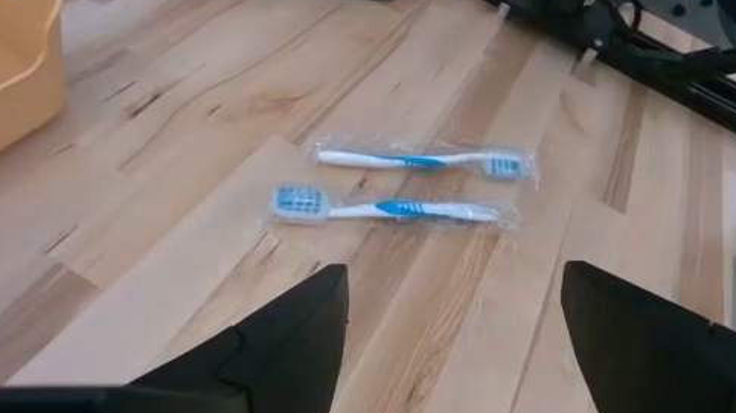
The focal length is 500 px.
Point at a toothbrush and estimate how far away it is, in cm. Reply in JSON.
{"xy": [299, 201], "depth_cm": 30.7}
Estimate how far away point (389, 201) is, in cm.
33.4
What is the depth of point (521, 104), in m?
0.46
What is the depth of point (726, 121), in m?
0.54
